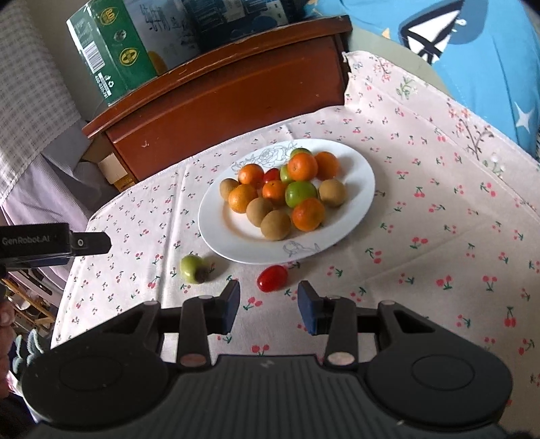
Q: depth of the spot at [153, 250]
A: It's roughly 306 millimetres from the lens.
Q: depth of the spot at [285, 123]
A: It's roughly 407 millimetres from the lens.
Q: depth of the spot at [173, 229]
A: It's roughly 320 millimetres from the lens.
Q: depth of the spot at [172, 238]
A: It's roughly 308 millimetres from the lens.
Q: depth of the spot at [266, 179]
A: It's roughly 292 millimetres from the lens.
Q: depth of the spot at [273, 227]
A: It's roughly 231 millimetres from the lens.
